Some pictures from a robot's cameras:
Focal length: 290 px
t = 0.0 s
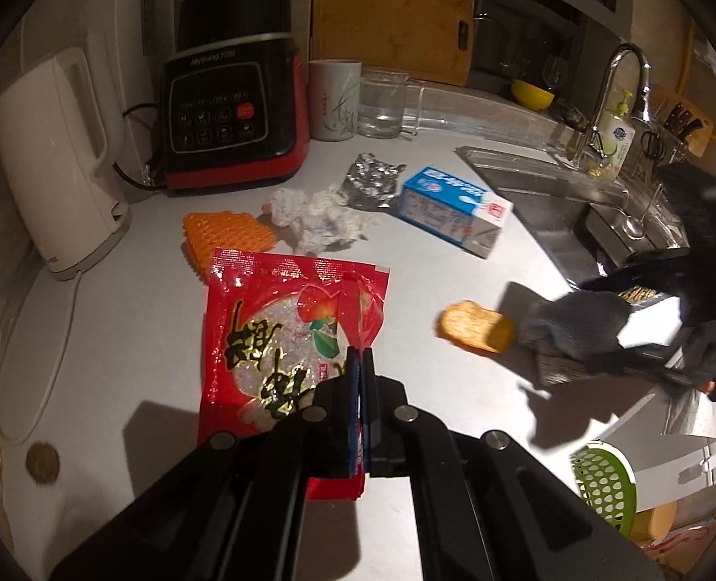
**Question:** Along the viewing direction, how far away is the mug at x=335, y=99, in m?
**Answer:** 0.371 m

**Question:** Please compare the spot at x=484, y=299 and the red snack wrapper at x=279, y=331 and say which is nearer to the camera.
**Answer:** The red snack wrapper at x=279, y=331

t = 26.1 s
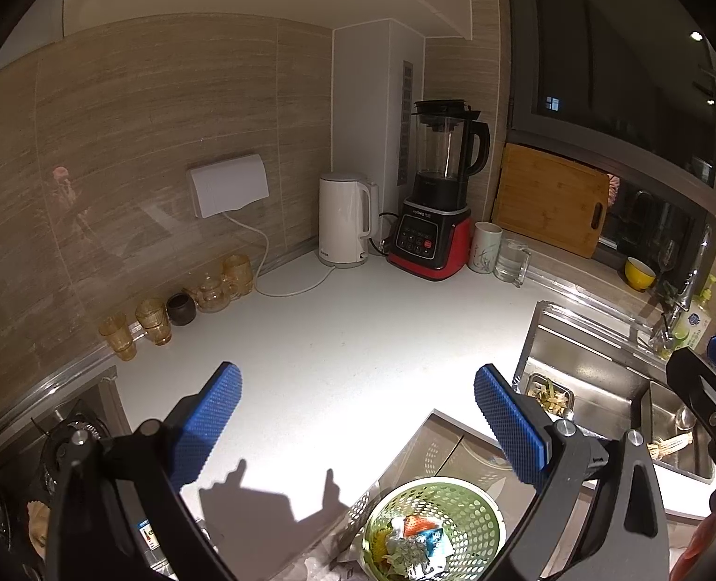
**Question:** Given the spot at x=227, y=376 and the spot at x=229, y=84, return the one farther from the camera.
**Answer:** The spot at x=229, y=84

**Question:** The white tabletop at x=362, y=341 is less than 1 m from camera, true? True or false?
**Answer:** True

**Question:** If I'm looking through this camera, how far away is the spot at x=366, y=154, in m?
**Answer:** 0.759 m

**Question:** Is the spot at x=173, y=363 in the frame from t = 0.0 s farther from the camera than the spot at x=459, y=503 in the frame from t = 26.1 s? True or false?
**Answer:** False

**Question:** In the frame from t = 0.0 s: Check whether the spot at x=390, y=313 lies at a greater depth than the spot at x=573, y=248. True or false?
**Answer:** False

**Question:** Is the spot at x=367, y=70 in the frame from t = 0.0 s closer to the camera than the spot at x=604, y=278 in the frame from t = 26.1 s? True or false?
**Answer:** True

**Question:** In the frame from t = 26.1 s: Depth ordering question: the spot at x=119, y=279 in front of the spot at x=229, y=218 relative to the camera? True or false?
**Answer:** True

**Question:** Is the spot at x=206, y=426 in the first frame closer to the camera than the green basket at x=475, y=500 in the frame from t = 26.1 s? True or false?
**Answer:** True

